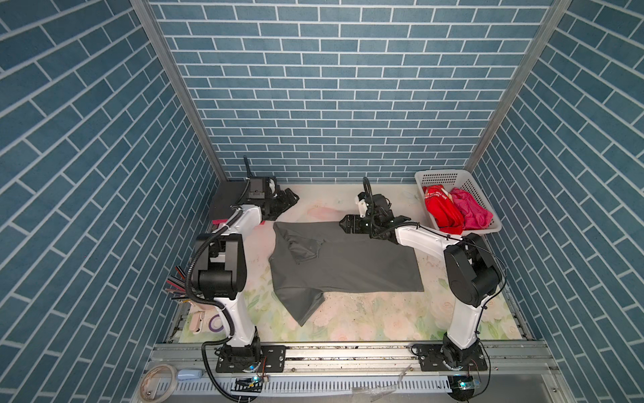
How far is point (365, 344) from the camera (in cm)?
79.4
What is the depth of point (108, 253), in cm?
61.4
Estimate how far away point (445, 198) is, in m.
0.989
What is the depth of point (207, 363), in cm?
70.5
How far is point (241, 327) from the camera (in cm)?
60.0
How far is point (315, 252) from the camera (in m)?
0.974
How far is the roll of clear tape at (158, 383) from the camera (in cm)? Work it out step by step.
Edge pixels: (139, 383), (176, 383)
Actual span ≈ 10.5 cm
Span in the image = 176 - 139 = 37 px
Focal length ≈ 250 px
Depth = focal length * actual span / span in the image = 250 * 10.5 / 37 = 70.9 cm
